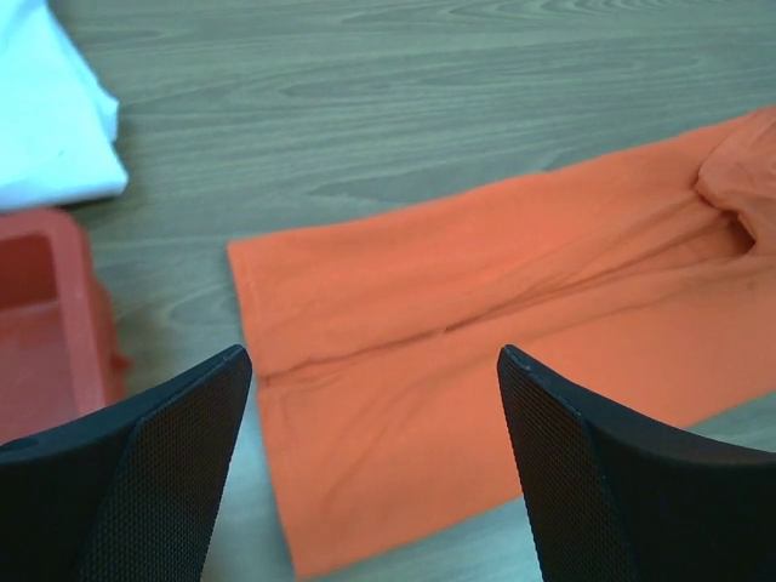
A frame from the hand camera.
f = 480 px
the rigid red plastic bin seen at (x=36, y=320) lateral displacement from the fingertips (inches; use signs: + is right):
-8
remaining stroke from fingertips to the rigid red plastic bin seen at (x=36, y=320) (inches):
4
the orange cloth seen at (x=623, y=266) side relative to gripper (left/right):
right
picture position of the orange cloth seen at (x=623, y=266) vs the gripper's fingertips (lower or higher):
higher
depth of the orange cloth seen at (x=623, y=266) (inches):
14
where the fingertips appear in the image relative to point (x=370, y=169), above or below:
below
